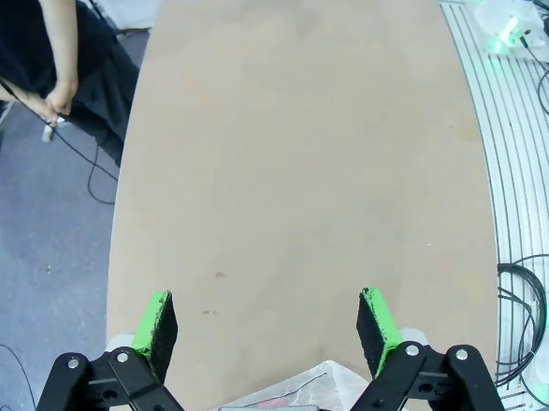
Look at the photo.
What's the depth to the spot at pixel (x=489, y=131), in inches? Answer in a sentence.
In camera coordinates, the spot at pixel (x=489, y=131) has a depth of 24.1 in.
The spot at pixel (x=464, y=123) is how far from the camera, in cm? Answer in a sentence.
Looking through the camera, the spot at pixel (x=464, y=123) is about 48.1 cm away.
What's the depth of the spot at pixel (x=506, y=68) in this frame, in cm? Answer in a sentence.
Seen from the camera, the spot at pixel (x=506, y=68) lies at a depth of 64.5 cm.
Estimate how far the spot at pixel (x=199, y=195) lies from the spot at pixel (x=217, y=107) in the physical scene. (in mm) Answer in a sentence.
The vector from the spot at pixel (x=217, y=107) to the spot at pixel (x=199, y=195) has a length of 153 mm.
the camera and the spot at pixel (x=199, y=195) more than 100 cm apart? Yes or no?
No
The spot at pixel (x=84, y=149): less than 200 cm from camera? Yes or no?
Yes
